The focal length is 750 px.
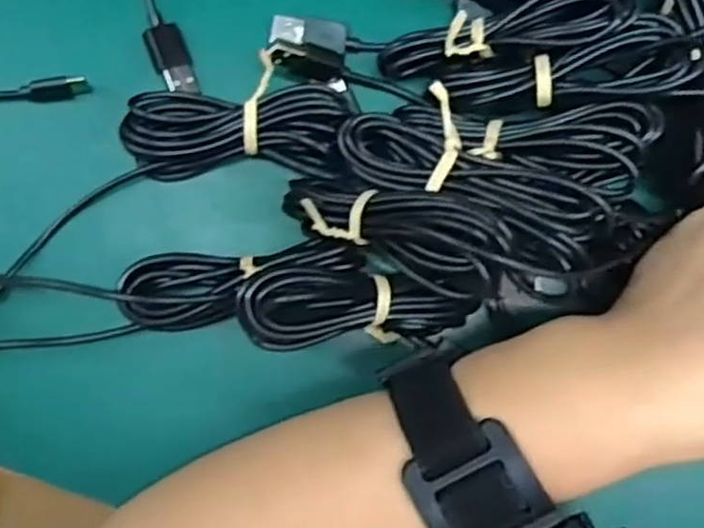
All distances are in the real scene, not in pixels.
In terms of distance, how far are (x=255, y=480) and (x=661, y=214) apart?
0.589 feet

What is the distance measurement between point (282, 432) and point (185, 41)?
6.28 inches

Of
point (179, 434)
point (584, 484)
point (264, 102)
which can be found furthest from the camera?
point (179, 434)

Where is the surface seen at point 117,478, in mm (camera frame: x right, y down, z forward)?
(-95, 85, 303)

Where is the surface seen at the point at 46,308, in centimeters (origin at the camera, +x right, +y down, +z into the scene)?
(-12.4, 1.8, 29.4)

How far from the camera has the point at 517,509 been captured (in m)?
0.230

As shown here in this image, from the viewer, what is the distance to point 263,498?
0.248m

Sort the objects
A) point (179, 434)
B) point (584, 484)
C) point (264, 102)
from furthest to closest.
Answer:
point (179, 434), point (264, 102), point (584, 484)

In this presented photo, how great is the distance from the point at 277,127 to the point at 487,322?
0.111 m

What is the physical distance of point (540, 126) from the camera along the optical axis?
27.5 cm

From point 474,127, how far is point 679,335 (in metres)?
0.095

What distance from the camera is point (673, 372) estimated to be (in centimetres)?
23.8

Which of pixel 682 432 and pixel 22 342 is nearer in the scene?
pixel 682 432

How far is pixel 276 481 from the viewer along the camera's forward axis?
24.9 centimetres

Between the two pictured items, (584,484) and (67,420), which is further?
(67,420)

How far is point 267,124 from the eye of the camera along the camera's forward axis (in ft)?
0.918

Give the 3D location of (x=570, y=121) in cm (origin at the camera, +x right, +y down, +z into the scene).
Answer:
(7.6, -5.1, 27.2)

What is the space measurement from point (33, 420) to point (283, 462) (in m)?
0.114

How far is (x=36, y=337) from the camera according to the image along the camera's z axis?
29.4 cm

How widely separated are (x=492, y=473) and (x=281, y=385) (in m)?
0.107

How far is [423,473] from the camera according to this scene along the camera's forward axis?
232 millimetres

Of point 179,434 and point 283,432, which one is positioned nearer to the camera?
point 283,432

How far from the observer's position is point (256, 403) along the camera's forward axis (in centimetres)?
31.2
